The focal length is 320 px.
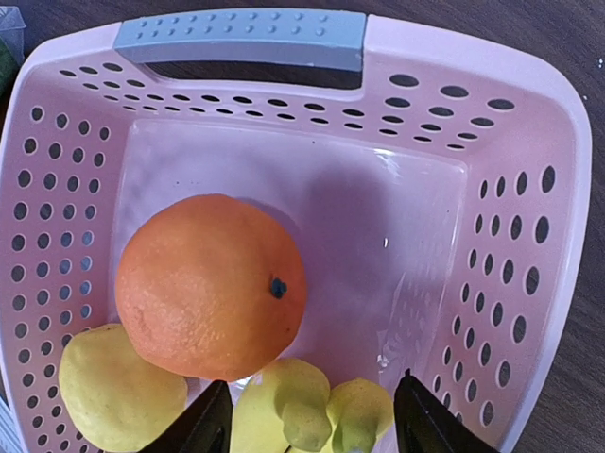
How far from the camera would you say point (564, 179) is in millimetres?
66

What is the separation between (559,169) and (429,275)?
0.284 ft

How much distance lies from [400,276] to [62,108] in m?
0.184

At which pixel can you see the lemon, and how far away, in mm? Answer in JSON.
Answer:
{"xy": [118, 392], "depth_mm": 114}

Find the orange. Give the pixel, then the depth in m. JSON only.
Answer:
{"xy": [210, 288], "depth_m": 0.092}

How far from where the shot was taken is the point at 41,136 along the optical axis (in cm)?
10.9

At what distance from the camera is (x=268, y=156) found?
0.155 metres

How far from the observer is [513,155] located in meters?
0.094

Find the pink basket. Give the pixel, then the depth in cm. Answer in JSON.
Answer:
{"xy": [515, 236], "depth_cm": 9.0}

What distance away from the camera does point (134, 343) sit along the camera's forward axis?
9.6 cm

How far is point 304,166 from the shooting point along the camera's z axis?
0.153 m

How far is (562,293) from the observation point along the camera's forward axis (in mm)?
62

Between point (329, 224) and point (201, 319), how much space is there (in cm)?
8.0

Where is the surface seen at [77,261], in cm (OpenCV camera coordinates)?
(-12.8, 2.1, 14.6)

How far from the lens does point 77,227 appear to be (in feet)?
0.471

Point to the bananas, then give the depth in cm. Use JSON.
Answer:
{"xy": [284, 401], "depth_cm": 9.9}

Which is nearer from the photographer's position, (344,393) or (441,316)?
(344,393)

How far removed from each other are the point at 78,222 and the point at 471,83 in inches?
7.31

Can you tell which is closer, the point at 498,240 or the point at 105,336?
the point at 498,240

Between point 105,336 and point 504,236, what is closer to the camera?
point 504,236

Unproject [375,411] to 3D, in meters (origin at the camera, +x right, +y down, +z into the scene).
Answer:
(0.025, 0.068, 0.100)
